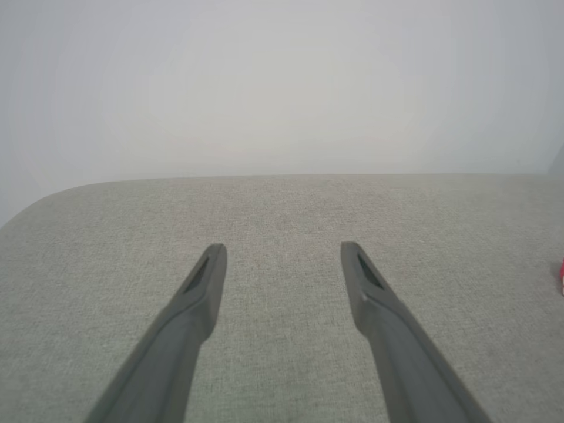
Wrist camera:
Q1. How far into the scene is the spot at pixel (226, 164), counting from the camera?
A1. 552 millimetres

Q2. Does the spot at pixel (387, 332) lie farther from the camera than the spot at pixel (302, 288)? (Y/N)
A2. N

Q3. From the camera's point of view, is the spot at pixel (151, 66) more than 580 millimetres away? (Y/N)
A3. N

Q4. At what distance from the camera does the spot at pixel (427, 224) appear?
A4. 283 millimetres

